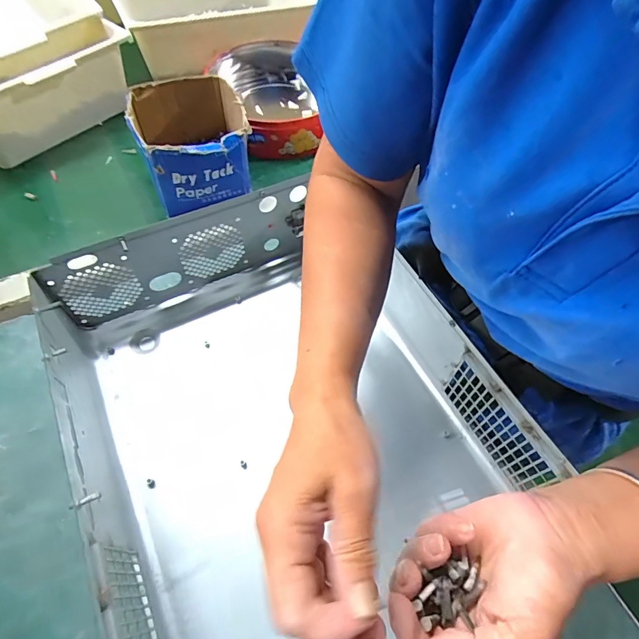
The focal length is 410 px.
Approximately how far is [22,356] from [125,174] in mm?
337

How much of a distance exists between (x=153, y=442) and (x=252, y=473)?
105mm

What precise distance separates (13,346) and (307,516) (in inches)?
17.47

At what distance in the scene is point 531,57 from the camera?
17.2 centimetres

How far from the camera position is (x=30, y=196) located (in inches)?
23.74

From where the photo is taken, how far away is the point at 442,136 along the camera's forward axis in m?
0.217

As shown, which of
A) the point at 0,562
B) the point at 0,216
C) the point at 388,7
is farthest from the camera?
the point at 0,216

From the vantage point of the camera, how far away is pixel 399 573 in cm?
22.3

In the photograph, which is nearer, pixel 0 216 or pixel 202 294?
pixel 202 294

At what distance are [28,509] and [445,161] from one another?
0.454 meters

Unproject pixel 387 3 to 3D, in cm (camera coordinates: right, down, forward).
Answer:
(3.4, -15.7, 20.6)

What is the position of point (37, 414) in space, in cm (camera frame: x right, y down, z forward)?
(-28.9, 9.8, 42.6)

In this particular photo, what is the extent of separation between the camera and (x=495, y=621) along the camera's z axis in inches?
8.18

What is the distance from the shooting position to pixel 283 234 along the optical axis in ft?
1.705

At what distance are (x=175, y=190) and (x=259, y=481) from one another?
381mm

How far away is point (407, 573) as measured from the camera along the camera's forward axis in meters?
0.222

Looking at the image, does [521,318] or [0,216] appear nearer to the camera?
[521,318]

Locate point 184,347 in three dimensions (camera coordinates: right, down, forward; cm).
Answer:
(-15.4, 3.2, 47.2)

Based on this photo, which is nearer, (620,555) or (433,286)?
(620,555)

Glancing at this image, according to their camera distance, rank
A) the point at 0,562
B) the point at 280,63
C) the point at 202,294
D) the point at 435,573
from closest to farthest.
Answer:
the point at 435,573 → the point at 0,562 → the point at 202,294 → the point at 280,63

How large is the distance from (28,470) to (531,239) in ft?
1.547

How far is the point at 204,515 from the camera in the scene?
0.382 m

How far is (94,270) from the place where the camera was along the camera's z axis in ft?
1.384
